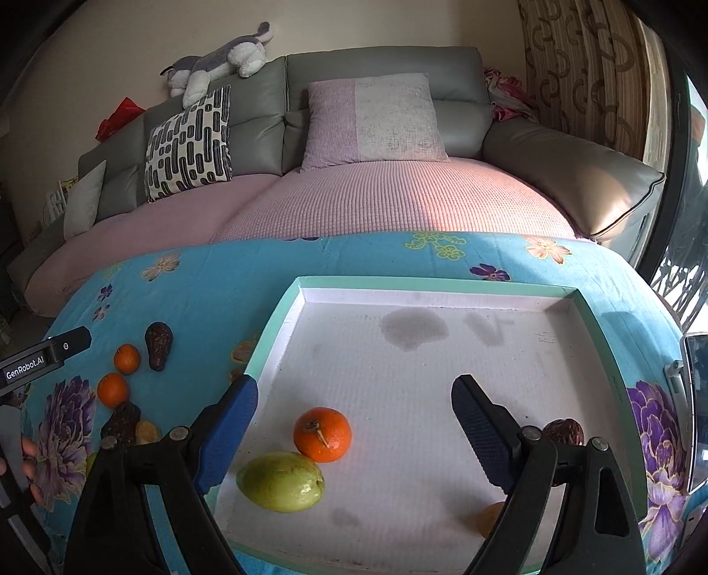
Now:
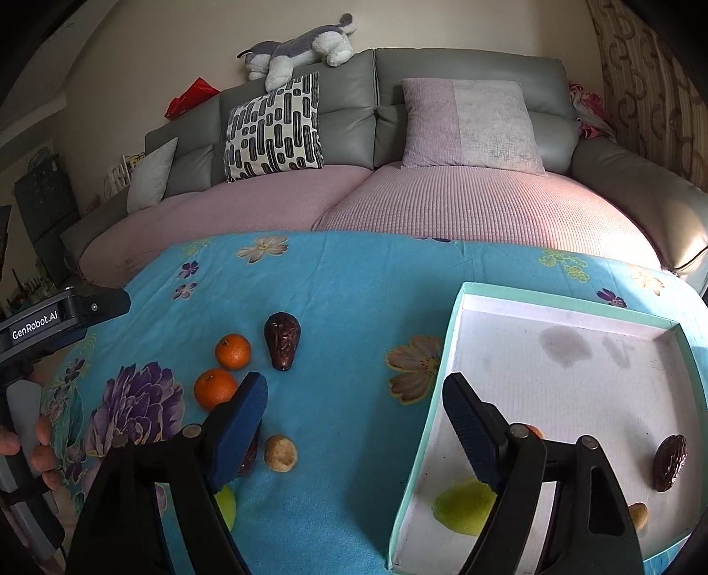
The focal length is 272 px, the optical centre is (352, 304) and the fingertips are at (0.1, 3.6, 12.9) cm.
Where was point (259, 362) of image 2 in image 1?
[145, 365]
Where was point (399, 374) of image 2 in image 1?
[239, 366]
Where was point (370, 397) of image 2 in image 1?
[214, 387]
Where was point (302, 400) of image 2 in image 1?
[168, 392]
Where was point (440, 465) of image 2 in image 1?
[260, 444]
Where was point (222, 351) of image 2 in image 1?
[117, 359]
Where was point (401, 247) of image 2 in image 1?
[268, 250]
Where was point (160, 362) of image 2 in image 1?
[81, 375]
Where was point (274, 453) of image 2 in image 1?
[139, 432]
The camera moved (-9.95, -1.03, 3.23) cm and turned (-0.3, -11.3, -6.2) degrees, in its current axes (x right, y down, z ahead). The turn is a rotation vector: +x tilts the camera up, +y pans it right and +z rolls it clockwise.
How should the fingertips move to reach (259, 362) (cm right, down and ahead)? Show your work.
In image 1: (145, 365)
Lens distortion: too large to triangulate
Depth ≈ 23.9 cm
Right of the camera ≈ -8.7 cm
Down from the camera ≈ 5.4 cm
From the fingertips = (right, down, depth) − fingertips = (-8.7, 5.4, 23.9) − (0.1, 3.6, 12.9) = (-8.8, 1.8, 11.0) cm
If I closed now, would that point be between the fingertips? no
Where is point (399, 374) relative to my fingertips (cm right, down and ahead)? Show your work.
In image 1: (239, 366)
Lens distortion: too large to triangulate
Depth ≈ 21.1 cm
Right of the camera ≈ 3.8 cm
Down from the camera ≈ 5.7 cm
From the fingertips = (right, down, depth) − fingertips = (3.8, 5.7, 21.1) − (0.1, 3.6, 12.9) = (3.7, 2.1, 8.2) cm
If I closed now, would that point be between the fingertips? no
